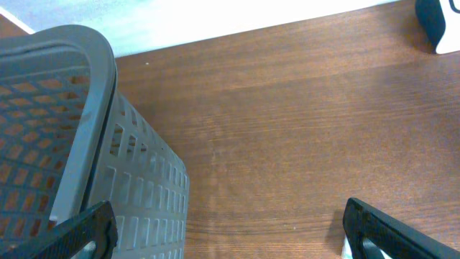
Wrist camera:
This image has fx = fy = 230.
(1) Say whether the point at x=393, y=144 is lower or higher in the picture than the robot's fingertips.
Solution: In the picture, the point at x=393, y=144 appears higher than the robot's fingertips.
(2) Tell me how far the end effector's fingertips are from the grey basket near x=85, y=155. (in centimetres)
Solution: That's about 10.1 centimetres.
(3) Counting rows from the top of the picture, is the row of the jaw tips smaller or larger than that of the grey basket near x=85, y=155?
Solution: The row number is larger for the jaw tips.
